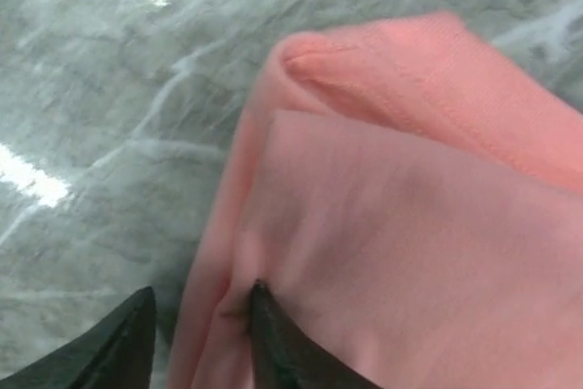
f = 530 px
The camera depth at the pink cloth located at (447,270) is 141mm.
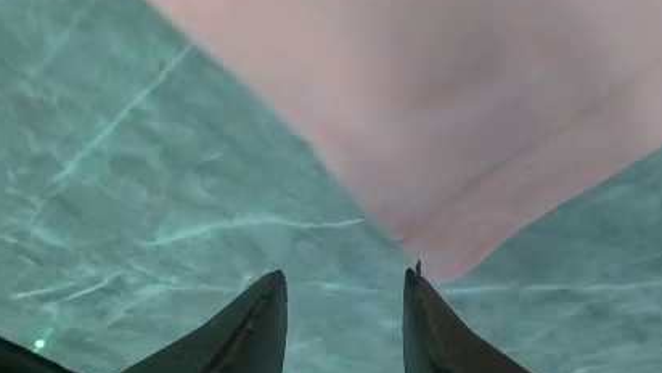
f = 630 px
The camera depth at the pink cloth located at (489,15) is 155mm.
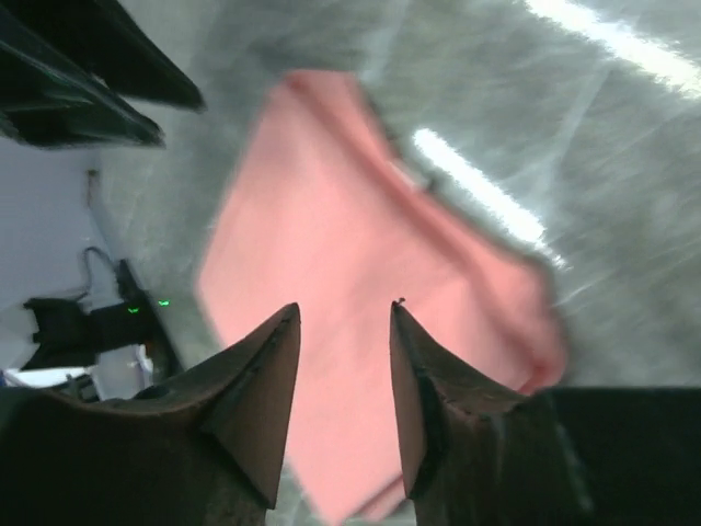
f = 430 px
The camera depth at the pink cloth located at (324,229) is 254mm.
